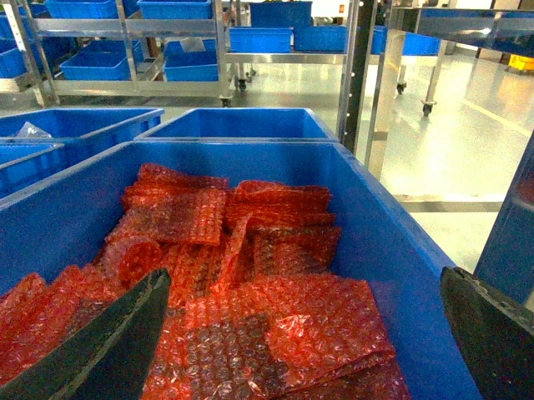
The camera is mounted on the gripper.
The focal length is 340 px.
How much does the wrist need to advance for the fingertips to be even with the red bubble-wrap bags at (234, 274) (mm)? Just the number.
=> 176
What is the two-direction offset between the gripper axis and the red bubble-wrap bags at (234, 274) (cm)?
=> 4.9 to the left; 15.3 down
